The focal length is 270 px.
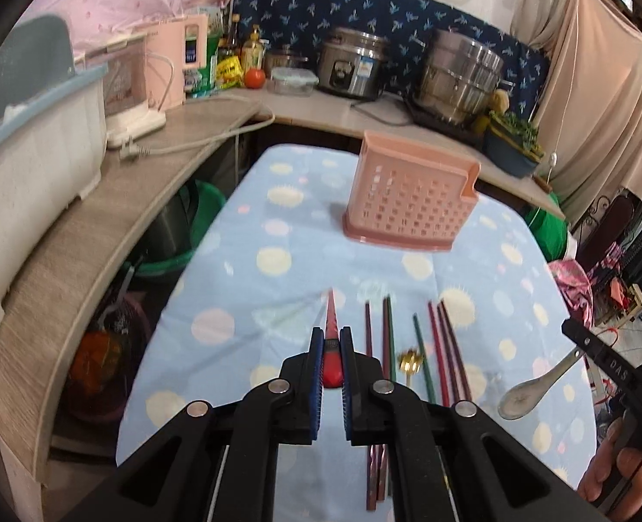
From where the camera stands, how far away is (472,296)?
352mm

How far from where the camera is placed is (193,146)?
38.4 cm

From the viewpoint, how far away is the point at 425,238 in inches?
15.28

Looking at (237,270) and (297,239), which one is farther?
(297,239)

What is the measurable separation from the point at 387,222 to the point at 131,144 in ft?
1.393

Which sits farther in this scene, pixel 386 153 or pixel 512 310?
pixel 512 310

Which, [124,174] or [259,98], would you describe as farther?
[259,98]

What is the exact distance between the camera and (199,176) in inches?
27.83

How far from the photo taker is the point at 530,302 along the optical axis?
14.29 inches

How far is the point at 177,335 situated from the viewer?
0.253 m

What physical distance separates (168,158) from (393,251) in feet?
1.266

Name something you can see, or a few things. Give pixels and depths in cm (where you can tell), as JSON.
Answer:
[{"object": "red chopstick", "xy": [331, 326]}, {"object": "gold spoon", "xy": [410, 363], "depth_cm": 26.8}, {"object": "white box", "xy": [32, 157]}, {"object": "curved wooden counter", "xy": [93, 227]}, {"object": "pink perforated basket", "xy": [411, 199], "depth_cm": 33.5}]

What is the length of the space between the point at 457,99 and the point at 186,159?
803 mm

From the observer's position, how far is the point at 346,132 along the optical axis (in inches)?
24.02

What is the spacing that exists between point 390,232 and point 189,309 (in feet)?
0.953

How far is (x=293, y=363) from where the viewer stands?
0.304 ft

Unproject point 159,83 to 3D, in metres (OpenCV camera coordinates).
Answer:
(-0.384, -0.415, 0.434)

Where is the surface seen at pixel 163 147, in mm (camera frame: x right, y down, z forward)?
(-276, -199, 376)
